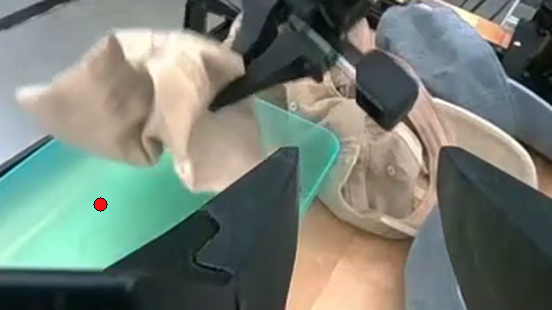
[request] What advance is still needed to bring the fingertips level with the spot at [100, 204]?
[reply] 0.259m
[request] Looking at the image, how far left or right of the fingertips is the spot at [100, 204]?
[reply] left 0.182m
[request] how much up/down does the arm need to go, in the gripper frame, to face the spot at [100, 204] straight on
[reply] down 0.180m
